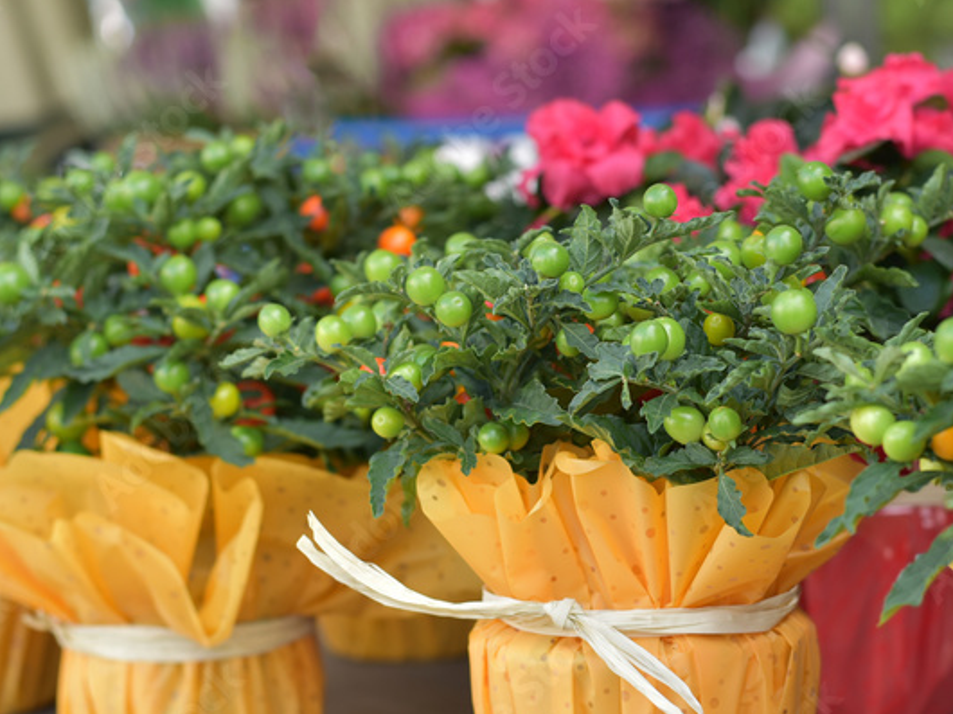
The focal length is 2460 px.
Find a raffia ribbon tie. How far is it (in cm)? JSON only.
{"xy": [570, 623], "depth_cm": 83.8}
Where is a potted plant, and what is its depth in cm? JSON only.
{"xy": [614, 517], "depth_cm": 82.3}
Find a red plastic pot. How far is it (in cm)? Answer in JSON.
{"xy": [903, 644], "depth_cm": 102.4}
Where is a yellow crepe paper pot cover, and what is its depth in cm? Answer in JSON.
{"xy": [144, 580], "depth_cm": 94.5}
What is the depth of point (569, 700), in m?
0.842
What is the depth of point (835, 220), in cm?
84.9
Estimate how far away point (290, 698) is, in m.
0.995
